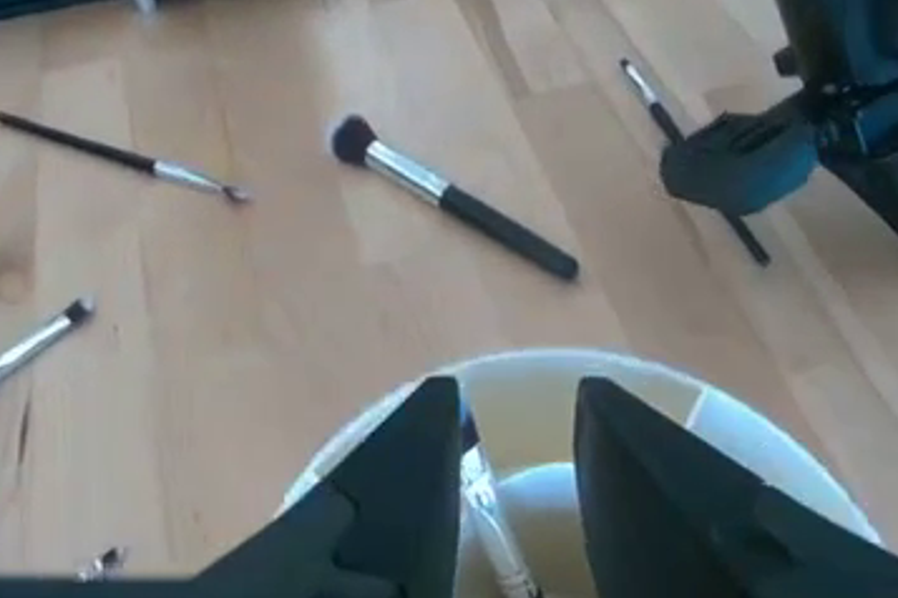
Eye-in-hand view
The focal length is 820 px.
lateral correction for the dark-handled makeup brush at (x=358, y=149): left
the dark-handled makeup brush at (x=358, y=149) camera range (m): 0.43
